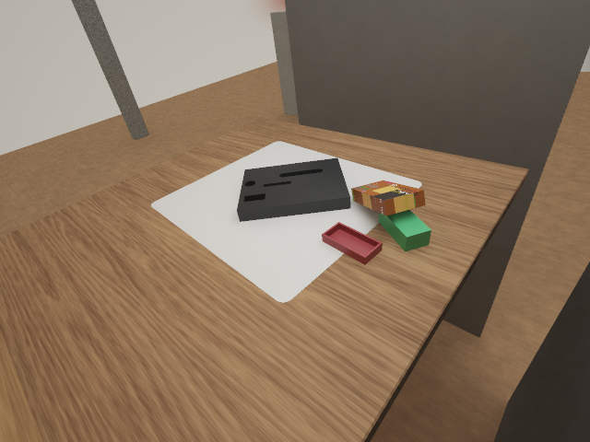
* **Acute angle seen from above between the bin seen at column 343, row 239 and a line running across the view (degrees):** 47°
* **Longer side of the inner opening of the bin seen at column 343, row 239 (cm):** 8.2 centimeters
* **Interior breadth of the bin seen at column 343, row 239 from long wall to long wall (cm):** 3.7 centimeters
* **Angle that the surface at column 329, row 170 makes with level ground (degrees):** 0°
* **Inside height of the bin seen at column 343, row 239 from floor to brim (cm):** 1.2 centimeters
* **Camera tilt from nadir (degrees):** 54°
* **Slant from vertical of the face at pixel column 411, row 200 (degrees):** 21°
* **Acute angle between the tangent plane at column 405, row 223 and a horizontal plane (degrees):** 0°
